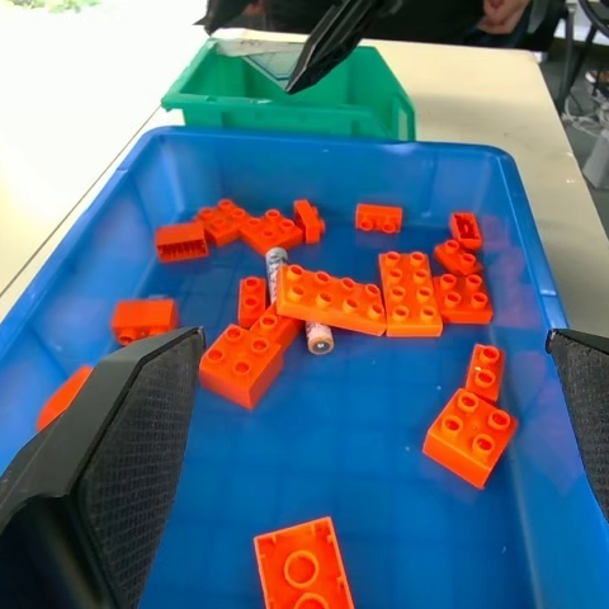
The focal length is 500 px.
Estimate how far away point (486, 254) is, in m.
0.296
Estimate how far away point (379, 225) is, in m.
0.328
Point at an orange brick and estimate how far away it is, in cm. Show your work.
Location: (301, 570)
Edges: (262, 581), (342, 562)
Size in pixels = √((342 - 262)² + (581 - 562)²) = 82 px
Physical size ≈ 2.9 cm
Distance from the camera = focal length · physical size / size in pixels = 500 · 2.9 / 82 = 17.7 cm
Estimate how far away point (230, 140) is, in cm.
31.3
